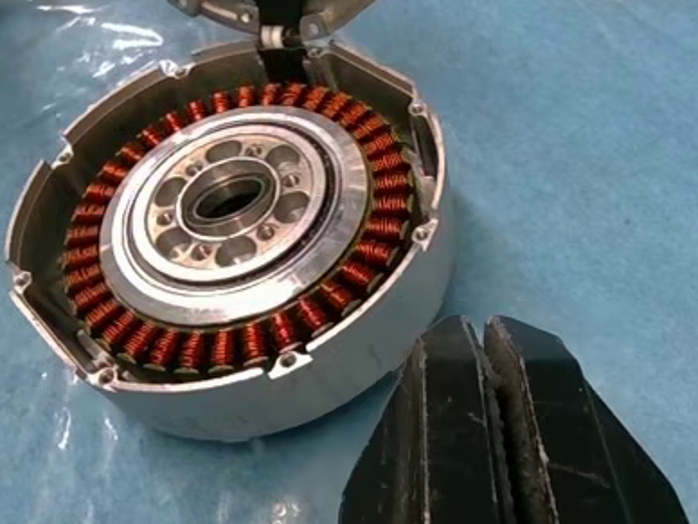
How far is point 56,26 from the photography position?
0.251 metres

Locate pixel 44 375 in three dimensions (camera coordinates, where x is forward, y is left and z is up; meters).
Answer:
(0.170, 0.071, -0.026)

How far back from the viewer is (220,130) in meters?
0.166

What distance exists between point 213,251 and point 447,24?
0.108 metres

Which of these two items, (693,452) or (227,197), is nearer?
(693,452)

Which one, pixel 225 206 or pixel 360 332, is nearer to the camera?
pixel 360 332

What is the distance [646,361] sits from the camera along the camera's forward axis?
0.139m

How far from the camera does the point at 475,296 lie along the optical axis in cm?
15.7

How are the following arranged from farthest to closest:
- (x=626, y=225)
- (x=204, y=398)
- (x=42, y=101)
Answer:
(x=42, y=101) > (x=626, y=225) > (x=204, y=398)

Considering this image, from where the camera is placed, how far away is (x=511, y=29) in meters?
0.201

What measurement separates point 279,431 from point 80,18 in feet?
0.575

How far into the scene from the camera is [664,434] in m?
0.131

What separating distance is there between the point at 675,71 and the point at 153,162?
5.22 inches

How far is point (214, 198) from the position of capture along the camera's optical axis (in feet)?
0.521

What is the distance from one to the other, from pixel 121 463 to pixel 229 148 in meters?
0.072

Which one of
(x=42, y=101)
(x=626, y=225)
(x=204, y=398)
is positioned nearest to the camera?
(x=204, y=398)

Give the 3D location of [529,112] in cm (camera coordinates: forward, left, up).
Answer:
(18.3, -4.7, 3.9)

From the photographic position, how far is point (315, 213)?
5.67 inches

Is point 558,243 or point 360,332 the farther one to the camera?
point 558,243

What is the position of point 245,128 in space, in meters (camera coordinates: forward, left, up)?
(0.164, 0.023, 0.030)

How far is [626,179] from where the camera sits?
165 millimetres

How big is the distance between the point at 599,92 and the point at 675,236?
0.048 metres

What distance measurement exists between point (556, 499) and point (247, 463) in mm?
95
